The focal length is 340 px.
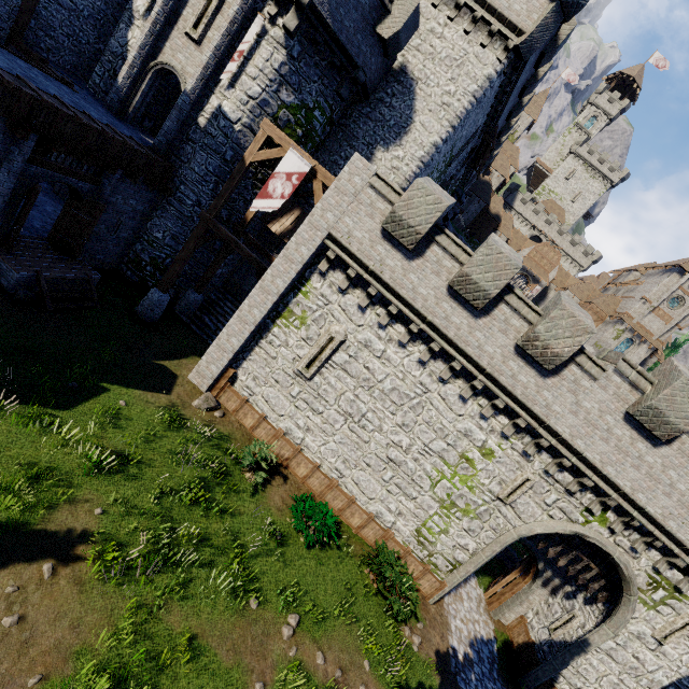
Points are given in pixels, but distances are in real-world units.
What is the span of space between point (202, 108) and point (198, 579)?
17.6 m

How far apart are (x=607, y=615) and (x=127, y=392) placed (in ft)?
64.1

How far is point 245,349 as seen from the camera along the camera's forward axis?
46.3 ft

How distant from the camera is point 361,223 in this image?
39.3 feet

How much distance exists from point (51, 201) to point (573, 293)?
60.3 m

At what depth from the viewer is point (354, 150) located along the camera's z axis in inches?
703

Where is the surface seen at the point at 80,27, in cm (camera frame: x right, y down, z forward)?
(-1162, -1394, 1515)

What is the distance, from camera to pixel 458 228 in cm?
4175

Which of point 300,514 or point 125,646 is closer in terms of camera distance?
point 125,646

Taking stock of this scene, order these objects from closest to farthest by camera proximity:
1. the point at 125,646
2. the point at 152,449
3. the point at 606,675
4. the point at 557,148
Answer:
the point at 125,646 → the point at 152,449 → the point at 606,675 → the point at 557,148

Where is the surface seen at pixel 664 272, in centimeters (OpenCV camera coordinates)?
(4309, -963, 4634)

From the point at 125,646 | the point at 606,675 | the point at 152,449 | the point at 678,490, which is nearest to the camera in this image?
the point at 125,646

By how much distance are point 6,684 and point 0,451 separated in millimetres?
4440

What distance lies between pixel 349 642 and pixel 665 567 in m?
11.3

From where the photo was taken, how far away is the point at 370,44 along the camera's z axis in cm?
1477

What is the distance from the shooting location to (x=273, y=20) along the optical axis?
13938 millimetres

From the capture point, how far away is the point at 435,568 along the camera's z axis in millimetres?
13898

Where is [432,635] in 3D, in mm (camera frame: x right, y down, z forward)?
(3229, 10718, 12680)

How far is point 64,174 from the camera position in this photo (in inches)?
468

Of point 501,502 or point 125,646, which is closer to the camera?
point 125,646

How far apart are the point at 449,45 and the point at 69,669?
2446 cm

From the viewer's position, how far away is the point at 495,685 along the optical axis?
1292cm

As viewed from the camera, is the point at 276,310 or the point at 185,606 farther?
the point at 276,310
